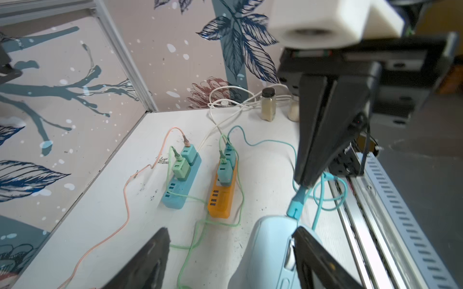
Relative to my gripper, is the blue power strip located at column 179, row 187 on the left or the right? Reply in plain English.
To reach the blue power strip located at column 179, row 187, the hand has to go left.
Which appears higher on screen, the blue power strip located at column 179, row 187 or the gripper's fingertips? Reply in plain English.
The blue power strip located at column 179, row 187 is higher in the camera image.
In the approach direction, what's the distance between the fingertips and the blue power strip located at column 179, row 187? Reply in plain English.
Moving straight along its axis, the tool tip reaches the level of the blue power strip located at column 179, row 187 after 267 mm.
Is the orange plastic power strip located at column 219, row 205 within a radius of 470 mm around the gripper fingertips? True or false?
True
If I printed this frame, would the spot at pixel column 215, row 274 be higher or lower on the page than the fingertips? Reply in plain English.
The spot at pixel column 215, row 274 is lower in the frame.
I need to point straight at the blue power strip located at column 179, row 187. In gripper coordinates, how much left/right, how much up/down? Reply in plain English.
To center the blue power strip located at column 179, row 187 on the tool axis, the gripper moves 134 mm left and 204 mm down.
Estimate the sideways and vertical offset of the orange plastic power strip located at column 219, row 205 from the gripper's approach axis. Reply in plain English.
The in-plane displacement from the gripper axis to the orange plastic power strip located at column 219, row 205 amounts to 25 mm left and 203 mm down.
